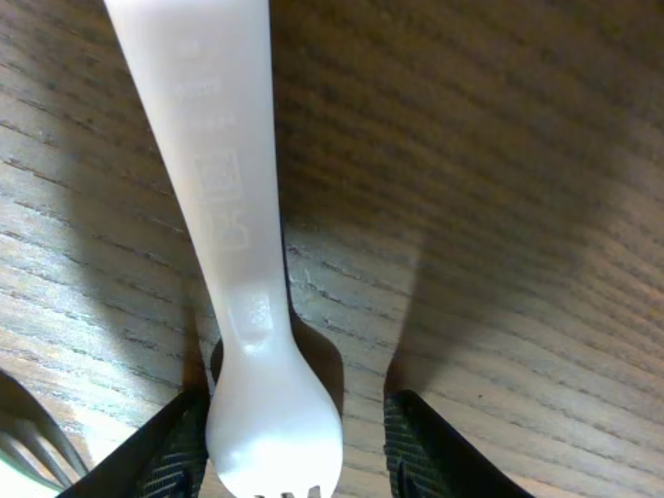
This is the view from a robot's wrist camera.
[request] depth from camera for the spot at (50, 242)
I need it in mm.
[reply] It's 70 mm away.
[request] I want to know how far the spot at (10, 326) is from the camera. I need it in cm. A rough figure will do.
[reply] I'd say 8 cm.
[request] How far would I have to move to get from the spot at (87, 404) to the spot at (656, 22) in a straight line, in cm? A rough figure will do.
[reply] The distance is about 12 cm.
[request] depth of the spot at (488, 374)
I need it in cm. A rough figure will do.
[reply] Roughly 10 cm from the viewpoint.
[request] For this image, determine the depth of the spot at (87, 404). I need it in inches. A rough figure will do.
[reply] I'd estimate 4 in.
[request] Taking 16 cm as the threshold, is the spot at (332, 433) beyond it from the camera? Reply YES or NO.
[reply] NO
